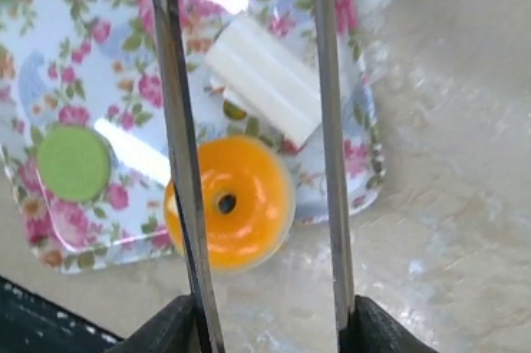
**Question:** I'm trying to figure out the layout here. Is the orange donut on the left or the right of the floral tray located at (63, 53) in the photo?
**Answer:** Right.

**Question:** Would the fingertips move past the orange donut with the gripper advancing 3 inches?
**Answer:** No.

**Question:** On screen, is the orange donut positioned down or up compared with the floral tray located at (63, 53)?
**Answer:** Down.

